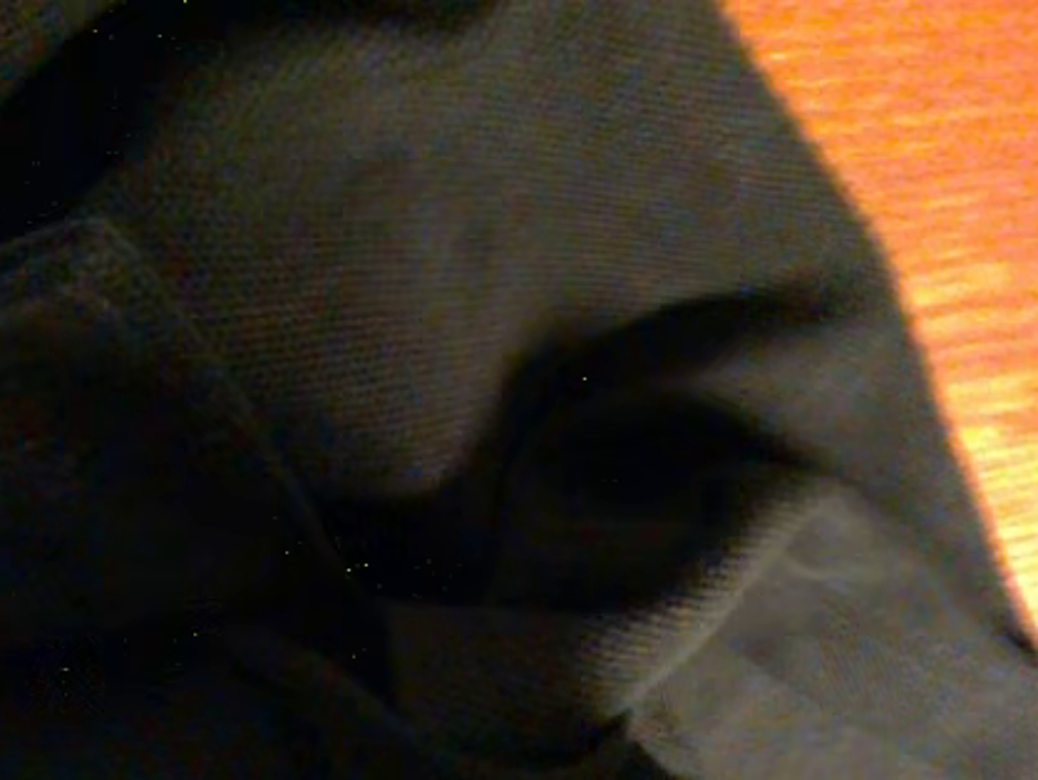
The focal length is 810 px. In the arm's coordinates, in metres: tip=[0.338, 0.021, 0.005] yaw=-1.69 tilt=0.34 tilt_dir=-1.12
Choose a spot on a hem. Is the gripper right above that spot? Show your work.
Hem: pixel (920, 671)
Spot straight below the gripper: (381, 674)
Error right in the image ≈ 0.097 m
Error up in the image ≈ -0.016 m
Image right, in the arm's axes = (cos(yaw), sin(yaw)) = (cos(-1.69), sin(-1.69)) = (-0.119, -0.993)
Image up, in the arm's axes = (-sin(yaw), cos(yaw)) = (0.993, -0.119)
Move = error right × image right + error up × image up = 0.097 × (-0.119, -0.993) + (-0.016) × (0.993, -0.119) = (-0.027, -0.094) m
Target = tip + move = (0.338, 0.021) + (-0.027, -0.094) = (0.311, -0.073) m
Length of the move = √((-0.027)² + (-0.094)²) = 0.098 m
Lined up (within 0.02 m)? 0.098 ≥ 0.02, so no
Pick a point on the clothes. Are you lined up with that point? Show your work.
Clothes: pixel (371, 373)
Spot straight below the gripper: (381, 674)
Error right in the image ≈ -0.001 m
Error up in the image ≈ 0.040 m
Image right, in the arm's axes = (cos(yaw), sin(yaw)) = (cos(-1.69), sin(-1.69)) = (-0.119, -0.993)
Image up, in the arm's axes = (-sin(yaw), cos(yaw)) = (0.993, -0.119)
Move = error right × image right + error up × image up = -0.001 × (-0.119, -0.993) + 0.040 × (0.993, -0.119) = (0.040, -0.004) m
Target = tip + move = (0.338, 0.021) + (0.040, -0.004) = (0.378, 0.017) m
Length of the move = √(0.040² + (-0.004)²) = 0.040 m
Lined up (within 0.02 m)? 0.040 ≥ 0.02, so no
